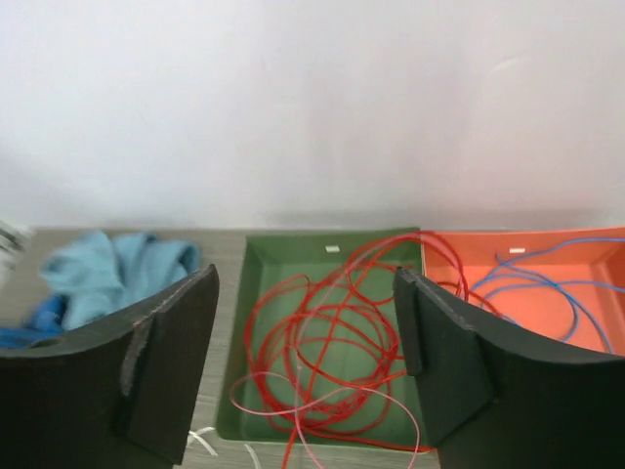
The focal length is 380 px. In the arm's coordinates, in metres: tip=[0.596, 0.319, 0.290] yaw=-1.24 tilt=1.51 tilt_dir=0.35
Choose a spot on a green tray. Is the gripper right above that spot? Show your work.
Green tray: at (276, 258)
Spot straight below the gripper: (373, 415)
Offset right in the image ≈ -0.096 m
Offset up in the image ≈ 0.166 m
Image right, in the arm's axes = (cos(yaw), sin(yaw)) = (cos(-1.24), sin(-1.24)) = (0.325, -0.946)
Image up, in the arm's axes = (-sin(yaw), cos(yaw)) = (0.946, 0.325)
Move = offset right × image right + offset up × image up = -0.096 × (0.325, -0.946) + 0.166 × (0.946, 0.325) = (0.126, 0.145) m
Goal = tip + move = (0.596, 0.319) + (0.126, 0.145) = (0.722, 0.464) m
Length of the move = √(0.126² + 0.145²) = 0.192 m
Lined up (within 0.02 m)? 0.192 ≥ 0.02, so no
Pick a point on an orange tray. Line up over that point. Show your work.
Orange tray: at (541, 310)
Spot straight below the gripper: (373, 415)
Offset right in the image ≈ 0.171 m
Offset up in the image ≈ 0.087 m
Image right, in the arm's axes = (cos(yaw), sin(yaw)) = (cos(-1.24), sin(-1.24)) = (0.325, -0.946)
Image up, in the arm's axes = (-sin(yaw), cos(yaw)) = (0.946, 0.325)
Move = offset right × image right + offset up × image up = 0.171 × (0.325, -0.946) + 0.087 × (0.946, 0.325) = (0.138, -0.133) m
Goal = tip + move = (0.596, 0.319) + (0.138, -0.133) = (0.734, 0.186) m
Length of the move = √(0.138² + (-0.133)²) = 0.192 m
Already lined up (within 0.02 m)? 0.192 ≥ 0.02, so no
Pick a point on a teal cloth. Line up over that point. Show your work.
Teal cloth: at (104, 274)
Spot straight below the gripper: (373, 415)
Offset right in the image ≈ -0.258 m
Offset up in the image ≈ 0.124 m
Image right, in the arm's axes = (cos(yaw), sin(yaw)) = (cos(-1.24), sin(-1.24)) = (0.325, -0.946)
Image up, in the arm's axes = (-sin(yaw), cos(yaw)) = (0.946, 0.325)
Move = offset right × image right + offset up × image up = -0.258 × (0.325, -0.946) + 0.124 × (0.946, 0.325) = (0.033, 0.284) m
Goal = tip + move = (0.596, 0.319) + (0.033, 0.284) = (0.629, 0.603) m
Length of the move = √(0.033² + 0.284²) = 0.286 m
Already lined up (within 0.02 m)? 0.286 ≥ 0.02, so no
